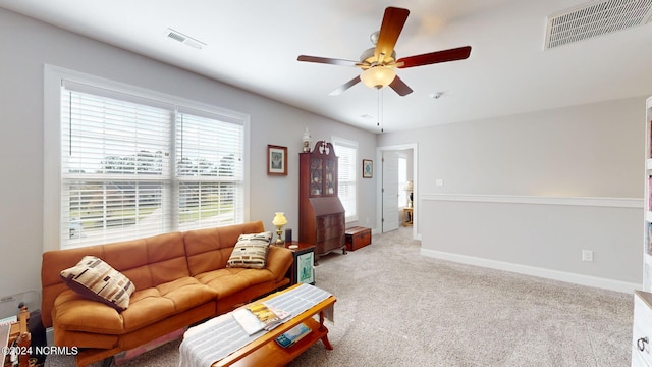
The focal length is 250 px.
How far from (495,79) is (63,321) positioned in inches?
174

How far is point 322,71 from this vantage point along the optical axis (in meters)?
2.79

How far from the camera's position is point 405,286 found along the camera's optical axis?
123 inches

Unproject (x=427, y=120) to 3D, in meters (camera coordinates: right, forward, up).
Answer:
(2.01, 4.90, 1.24)

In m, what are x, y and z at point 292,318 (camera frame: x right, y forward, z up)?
(-0.23, 1.69, -0.92)

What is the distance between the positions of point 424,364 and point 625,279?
3.31 m

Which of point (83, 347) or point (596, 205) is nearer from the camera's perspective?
point (83, 347)

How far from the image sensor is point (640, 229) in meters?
3.04

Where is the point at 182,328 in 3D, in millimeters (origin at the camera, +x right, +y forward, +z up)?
(-1179, 2039, -1196)

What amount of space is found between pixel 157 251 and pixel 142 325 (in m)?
0.80

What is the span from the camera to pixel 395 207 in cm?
679

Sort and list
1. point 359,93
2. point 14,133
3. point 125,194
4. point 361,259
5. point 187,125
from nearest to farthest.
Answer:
point 14,133, point 125,194, point 187,125, point 359,93, point 361,259

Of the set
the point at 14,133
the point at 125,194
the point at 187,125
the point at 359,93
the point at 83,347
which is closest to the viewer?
the point at 83,347

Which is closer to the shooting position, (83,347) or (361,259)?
(83,347)

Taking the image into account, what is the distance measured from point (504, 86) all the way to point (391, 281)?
9.51ft

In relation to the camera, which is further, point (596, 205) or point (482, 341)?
point (596, 205)

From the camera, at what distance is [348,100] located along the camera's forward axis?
3.73m

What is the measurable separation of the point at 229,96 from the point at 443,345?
3.54m

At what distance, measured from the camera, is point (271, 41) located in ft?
7.29

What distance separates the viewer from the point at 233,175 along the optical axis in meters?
3.34

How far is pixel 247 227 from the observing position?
3.12 meters

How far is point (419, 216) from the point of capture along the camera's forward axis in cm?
554

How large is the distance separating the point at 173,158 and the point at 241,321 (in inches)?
78.6
